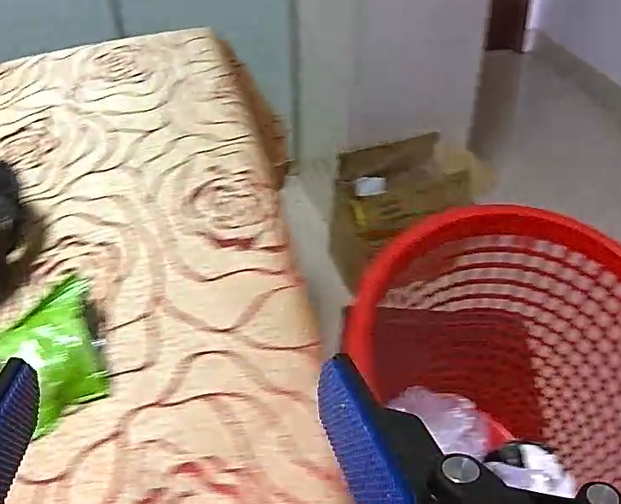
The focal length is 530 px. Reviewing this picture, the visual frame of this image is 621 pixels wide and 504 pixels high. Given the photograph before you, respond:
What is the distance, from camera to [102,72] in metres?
0.414

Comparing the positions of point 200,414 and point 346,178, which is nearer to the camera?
point 200,414

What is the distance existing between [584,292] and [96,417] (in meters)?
0.289

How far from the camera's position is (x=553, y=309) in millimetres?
326

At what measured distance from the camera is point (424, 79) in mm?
1012

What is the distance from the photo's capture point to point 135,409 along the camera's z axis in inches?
7.75

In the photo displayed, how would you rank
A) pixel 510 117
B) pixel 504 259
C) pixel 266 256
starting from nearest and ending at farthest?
pixel 266 256, pixel 504 259, pixel 510 117

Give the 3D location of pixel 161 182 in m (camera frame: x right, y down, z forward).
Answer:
(-0.088, -0.041, 0.302)

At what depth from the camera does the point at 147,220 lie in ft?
0.910

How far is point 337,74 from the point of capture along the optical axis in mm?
1002

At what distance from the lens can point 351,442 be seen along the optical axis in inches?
4.14

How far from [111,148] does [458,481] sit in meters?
0.311

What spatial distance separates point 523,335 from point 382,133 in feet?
2.570

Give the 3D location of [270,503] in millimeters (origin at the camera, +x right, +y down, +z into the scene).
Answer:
(-10, 90, 174)

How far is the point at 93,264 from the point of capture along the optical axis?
0.826 feet

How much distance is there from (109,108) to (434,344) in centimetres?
29.0

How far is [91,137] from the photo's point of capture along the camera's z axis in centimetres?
33.6

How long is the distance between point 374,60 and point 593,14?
1.487 metres

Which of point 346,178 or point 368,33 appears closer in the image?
point 368,33

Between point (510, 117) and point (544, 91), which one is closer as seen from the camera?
point (510, 117)

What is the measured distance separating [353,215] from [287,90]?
1.277 feet

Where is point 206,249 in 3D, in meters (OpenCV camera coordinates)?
(-0.053, -0.001, 0.263)

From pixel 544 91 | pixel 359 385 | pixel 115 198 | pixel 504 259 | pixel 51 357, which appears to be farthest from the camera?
pixel 544 91
